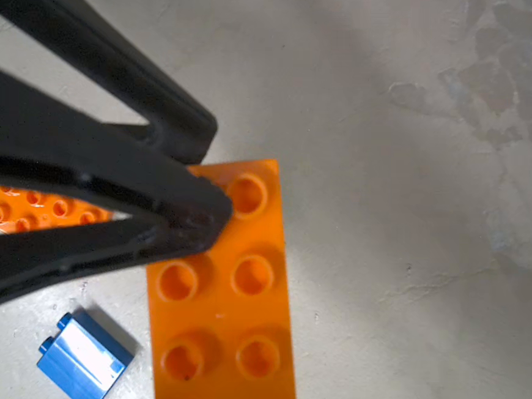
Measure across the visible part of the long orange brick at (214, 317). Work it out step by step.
Actual span: about 3.5 cm
Opposite edges: (150, 322), (289, 312)
Span in pixels = sqrt((289 - 150)^2 + (322 - 312)^2) = 139 px
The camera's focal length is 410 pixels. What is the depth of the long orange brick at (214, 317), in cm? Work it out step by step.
Distance from the camera = focal length * actual span / span in pixels = 410 * 3.5 / 139 = 10.3 cm
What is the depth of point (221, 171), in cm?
10.1
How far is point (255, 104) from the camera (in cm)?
22.9
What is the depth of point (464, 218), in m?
0.22
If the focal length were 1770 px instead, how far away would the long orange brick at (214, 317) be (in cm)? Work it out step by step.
Distance from the camera = focal length * actual span / span in pixels = 1770 * 3.5 / 139 = 44.6 cm
